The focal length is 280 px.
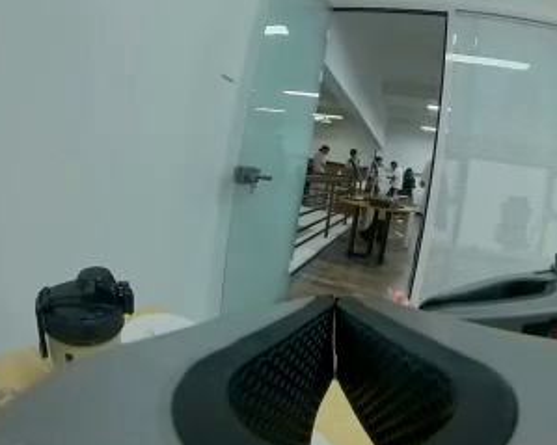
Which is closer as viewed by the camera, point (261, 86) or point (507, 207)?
point (261, 86)

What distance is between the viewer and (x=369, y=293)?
8.360 feet

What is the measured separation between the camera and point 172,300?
1134 mm

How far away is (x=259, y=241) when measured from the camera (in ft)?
4.994

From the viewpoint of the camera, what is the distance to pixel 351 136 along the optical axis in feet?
11.150

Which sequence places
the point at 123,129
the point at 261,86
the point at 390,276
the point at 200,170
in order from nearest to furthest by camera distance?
1. the point at 123,129
2. the point at 200,170
3. the point at 261,86
4. the point at 390,276

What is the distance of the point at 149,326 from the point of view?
0.557m

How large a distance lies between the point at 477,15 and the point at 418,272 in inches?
72.89

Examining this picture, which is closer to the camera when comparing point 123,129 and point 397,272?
point 123,129

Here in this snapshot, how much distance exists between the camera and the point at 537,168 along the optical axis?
130.4 centimetres

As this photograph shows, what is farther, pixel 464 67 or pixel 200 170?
pixel 464 67

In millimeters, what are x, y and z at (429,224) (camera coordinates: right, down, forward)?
(960, 42, 1659)

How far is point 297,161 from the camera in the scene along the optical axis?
5.717 ft

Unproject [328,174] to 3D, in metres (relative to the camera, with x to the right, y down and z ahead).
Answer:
(0.618, -0.595, 3.424)

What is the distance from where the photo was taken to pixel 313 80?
1700 millimetres

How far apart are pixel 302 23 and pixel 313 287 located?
2126mm

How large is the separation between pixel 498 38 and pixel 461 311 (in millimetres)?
2132

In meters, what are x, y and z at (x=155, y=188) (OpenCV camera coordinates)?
(-0.418, -0.102, 0.945)

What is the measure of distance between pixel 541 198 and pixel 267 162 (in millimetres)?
1726

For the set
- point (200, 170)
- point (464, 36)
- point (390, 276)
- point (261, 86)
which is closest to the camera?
point (200, 170)

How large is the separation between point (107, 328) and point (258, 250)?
4.102 feet

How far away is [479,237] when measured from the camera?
60.61 inches

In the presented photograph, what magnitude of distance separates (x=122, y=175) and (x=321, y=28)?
159.2cm
